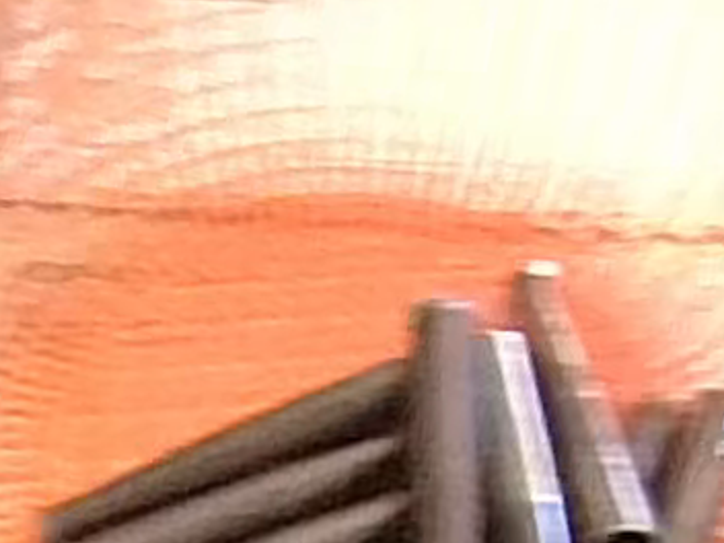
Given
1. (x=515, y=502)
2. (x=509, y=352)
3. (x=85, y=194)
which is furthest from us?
(x=85, y=194)

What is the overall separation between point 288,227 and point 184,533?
0.547ft

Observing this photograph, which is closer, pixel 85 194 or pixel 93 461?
pixel 93 461

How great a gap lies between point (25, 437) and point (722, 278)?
0.870ft

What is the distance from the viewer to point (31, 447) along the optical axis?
1.838 ft

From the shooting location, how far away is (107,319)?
1.957ft

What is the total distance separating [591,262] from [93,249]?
19.5cm

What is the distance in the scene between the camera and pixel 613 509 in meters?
0.488

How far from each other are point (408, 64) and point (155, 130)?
10.5 centimetres

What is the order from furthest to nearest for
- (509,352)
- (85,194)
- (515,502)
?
(85,194) → (509,352) → (515,502)

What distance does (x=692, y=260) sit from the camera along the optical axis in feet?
1.961

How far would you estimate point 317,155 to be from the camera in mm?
647

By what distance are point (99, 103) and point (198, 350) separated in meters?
0.104

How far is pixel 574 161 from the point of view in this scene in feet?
2.076

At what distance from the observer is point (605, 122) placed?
624mm

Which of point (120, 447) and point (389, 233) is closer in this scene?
point (120, 447)

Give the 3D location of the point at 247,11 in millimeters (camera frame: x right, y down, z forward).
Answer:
(-45, -102, 615)

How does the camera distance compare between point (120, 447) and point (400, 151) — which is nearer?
point (120, 447)

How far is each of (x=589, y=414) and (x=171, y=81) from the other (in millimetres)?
216

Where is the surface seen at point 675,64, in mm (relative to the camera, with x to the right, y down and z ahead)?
(119, -78, 605)

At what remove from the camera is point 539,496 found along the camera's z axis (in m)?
0.494

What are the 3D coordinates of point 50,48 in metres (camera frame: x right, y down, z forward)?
(-0.117, -0.084, 0.584)

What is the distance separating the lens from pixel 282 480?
521 millimetres
